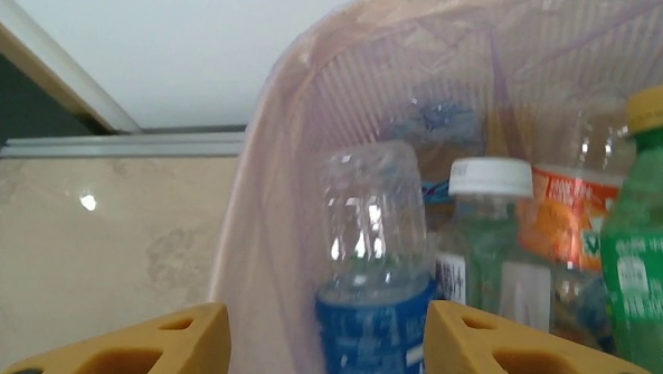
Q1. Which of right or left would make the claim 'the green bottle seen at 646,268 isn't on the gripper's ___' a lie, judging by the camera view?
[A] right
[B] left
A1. A

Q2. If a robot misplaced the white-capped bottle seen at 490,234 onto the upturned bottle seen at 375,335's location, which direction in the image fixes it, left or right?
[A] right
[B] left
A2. A

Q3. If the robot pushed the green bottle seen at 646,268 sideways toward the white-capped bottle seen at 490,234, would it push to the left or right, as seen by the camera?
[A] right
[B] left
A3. B

